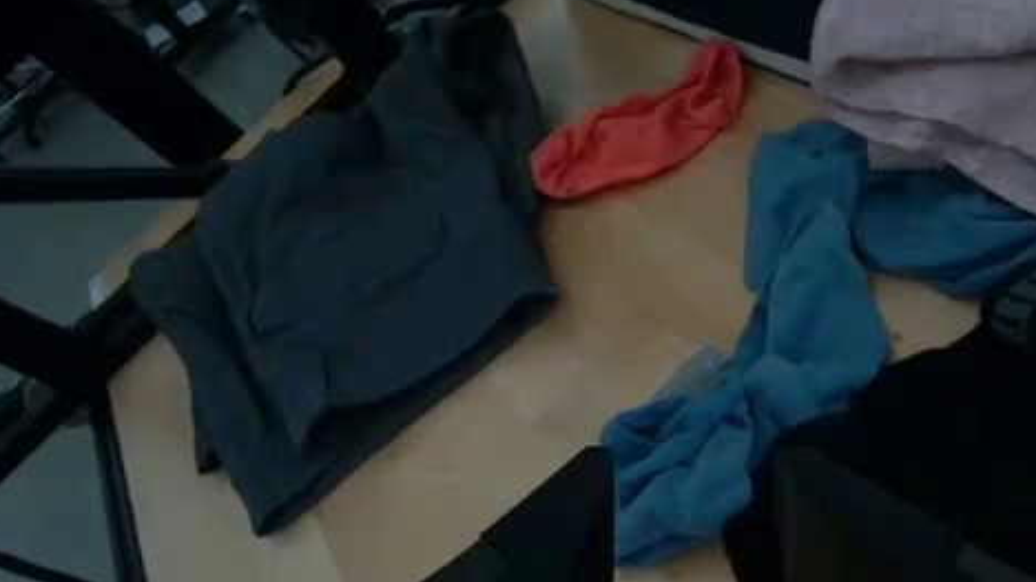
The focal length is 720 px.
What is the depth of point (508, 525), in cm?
7.7
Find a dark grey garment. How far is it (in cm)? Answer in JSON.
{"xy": [350, 282], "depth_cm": 46.0}
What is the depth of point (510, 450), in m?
0.379
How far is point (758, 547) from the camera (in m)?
0.286
